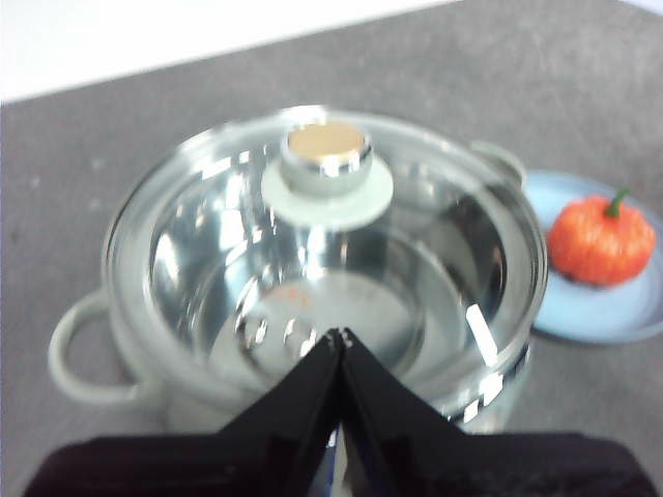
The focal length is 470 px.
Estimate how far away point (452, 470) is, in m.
0.05
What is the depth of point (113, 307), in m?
0.23
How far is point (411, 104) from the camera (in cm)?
62.9
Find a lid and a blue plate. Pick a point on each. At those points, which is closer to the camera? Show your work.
Lid: at (295, 223), depth: about 23.5 cm
Blue plate: at (623, 313), depth: about 39.0 cm
Comparison: 23.5 < 39.0
Answer: lid
